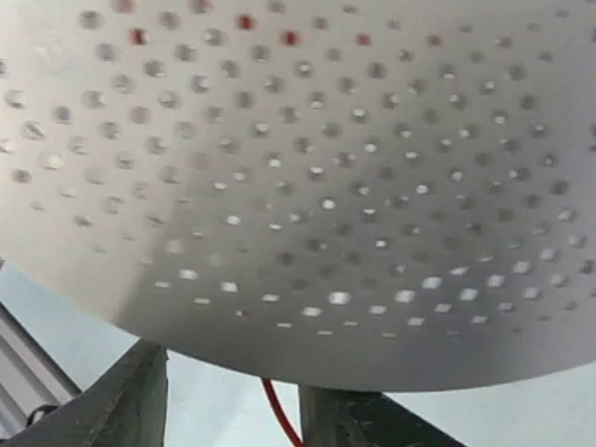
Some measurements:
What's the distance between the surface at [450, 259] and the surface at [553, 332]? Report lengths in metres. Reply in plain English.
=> I get 0.023 metres.
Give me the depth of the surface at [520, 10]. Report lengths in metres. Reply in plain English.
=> About 0.102 metres.
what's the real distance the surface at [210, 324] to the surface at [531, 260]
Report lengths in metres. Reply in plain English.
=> Approximately 0.051 metres.
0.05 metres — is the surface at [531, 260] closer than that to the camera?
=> No.
